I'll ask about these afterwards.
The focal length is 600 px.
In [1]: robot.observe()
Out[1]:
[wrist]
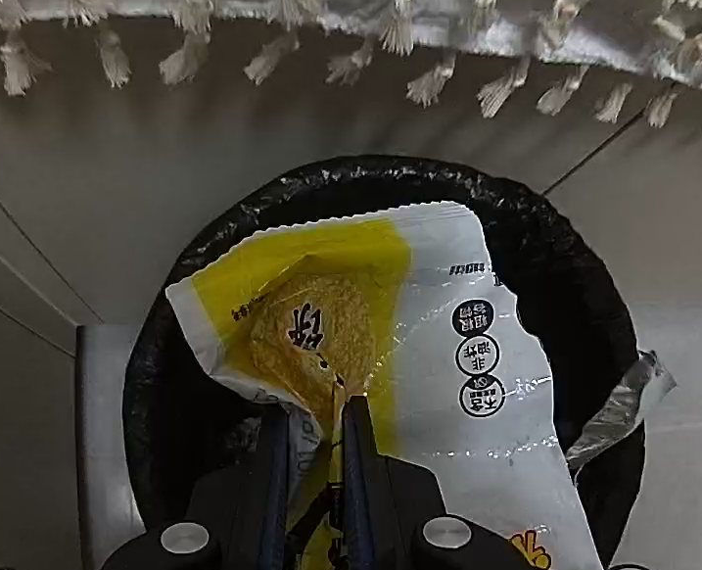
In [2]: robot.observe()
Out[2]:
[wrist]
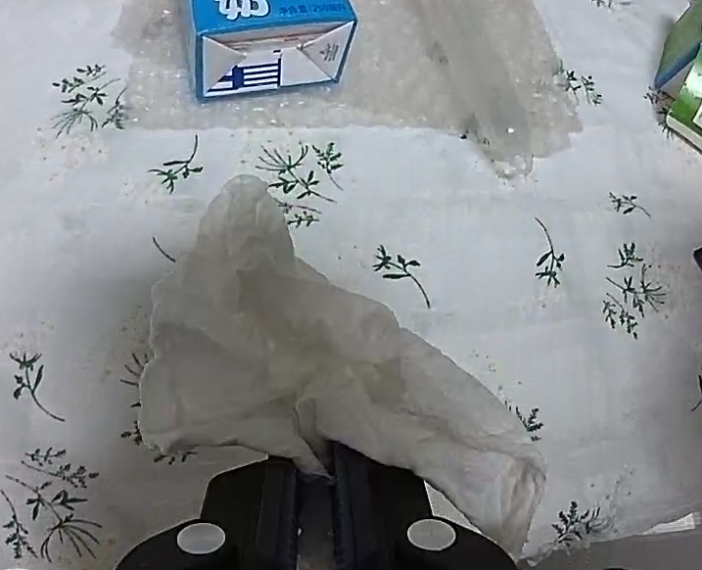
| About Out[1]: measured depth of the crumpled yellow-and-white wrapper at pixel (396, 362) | 13.2 centimeters |
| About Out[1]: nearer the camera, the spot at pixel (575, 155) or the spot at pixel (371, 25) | the spot at pixel (371, 25) |
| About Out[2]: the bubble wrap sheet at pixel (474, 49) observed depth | 30.0 centimeters |
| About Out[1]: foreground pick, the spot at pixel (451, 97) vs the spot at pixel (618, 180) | the spot at pixel (451, 97) |
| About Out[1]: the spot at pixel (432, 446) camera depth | 12.8 centimeters |
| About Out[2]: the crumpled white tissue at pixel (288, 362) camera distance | 11.9 centimeters |
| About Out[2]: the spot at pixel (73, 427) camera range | 18.9 centimeters |
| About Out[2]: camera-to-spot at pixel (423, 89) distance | 28.1 centimeters |
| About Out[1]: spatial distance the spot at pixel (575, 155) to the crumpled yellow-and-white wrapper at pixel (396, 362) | 29.5 centimeters |
